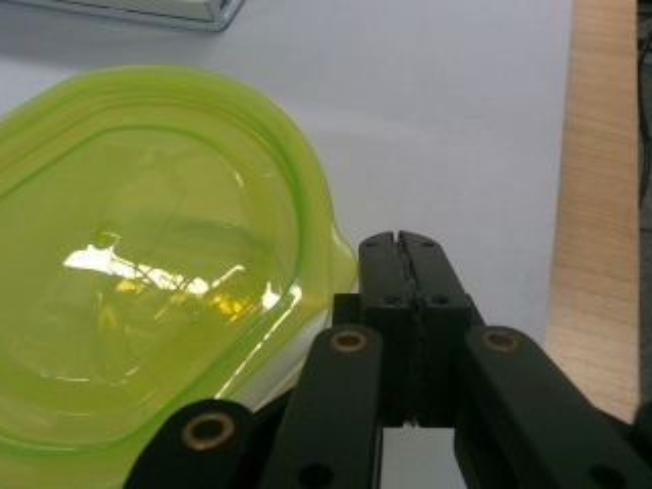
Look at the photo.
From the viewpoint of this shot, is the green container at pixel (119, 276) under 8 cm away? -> No
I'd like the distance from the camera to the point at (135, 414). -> Looks like 11.8 cm.
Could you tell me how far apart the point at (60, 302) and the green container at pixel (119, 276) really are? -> Looks like 2.0 cm.
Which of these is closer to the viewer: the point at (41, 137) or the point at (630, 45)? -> I'd say the point at (41, 137).
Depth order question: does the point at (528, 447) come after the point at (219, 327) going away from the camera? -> No
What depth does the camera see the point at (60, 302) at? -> Close to 15.4 cm.
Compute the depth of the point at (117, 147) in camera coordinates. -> Depth: 18.2 cm.
